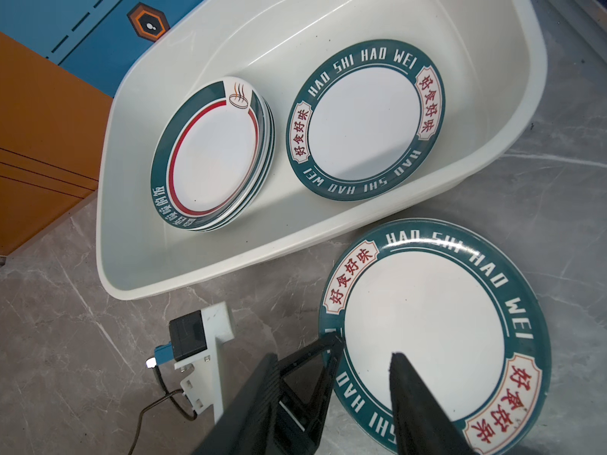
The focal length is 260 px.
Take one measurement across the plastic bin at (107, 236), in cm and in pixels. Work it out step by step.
Real size ≈ 47.1 cm
Edges: (100, 174), (541, 31)
Size in the image = √((541 - 100)² + (174 - 31)²) = 464 px
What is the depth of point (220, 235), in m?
0.344
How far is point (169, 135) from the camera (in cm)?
37.6
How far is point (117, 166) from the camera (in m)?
0.347
